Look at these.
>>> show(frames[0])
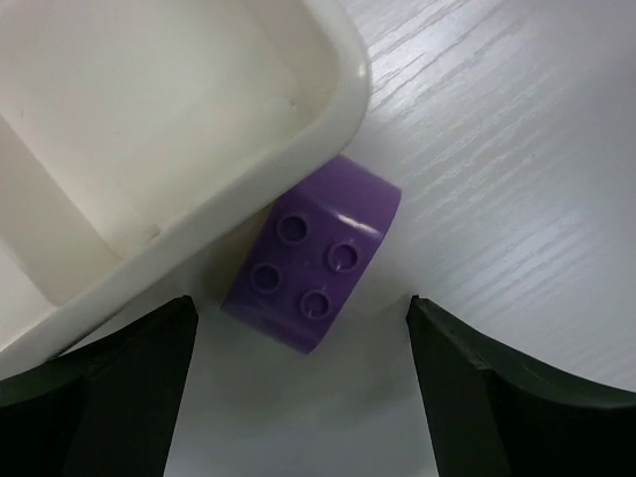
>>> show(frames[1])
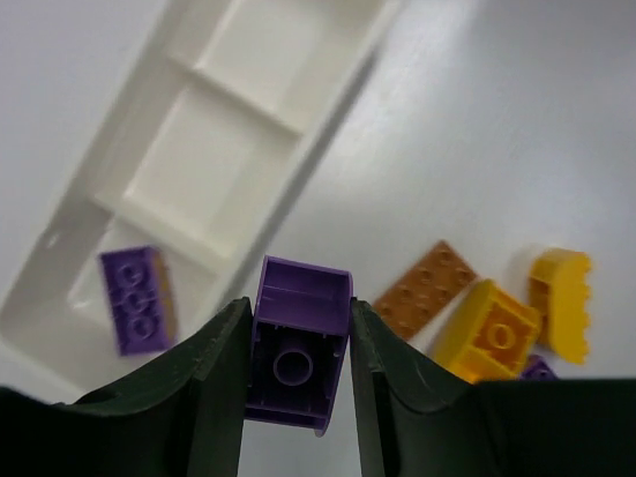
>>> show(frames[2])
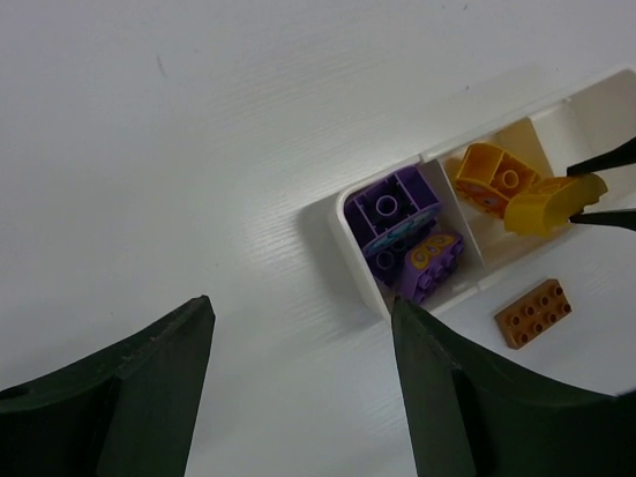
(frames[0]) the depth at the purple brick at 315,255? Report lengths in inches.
Approximately 5.0 inches
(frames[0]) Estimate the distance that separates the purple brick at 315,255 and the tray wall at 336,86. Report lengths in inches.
Approximately 2.3 inches
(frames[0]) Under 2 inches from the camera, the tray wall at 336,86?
No
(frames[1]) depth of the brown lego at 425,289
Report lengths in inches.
Approximately 10.7 inches
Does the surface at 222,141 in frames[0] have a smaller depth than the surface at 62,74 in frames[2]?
Yes
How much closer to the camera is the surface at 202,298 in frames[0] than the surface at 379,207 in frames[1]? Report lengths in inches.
4.9 inches
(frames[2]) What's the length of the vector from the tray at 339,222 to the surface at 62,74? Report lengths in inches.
Approximately 8.2 inches
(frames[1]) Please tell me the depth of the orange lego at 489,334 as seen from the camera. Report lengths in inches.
Approximately 9.4 inches
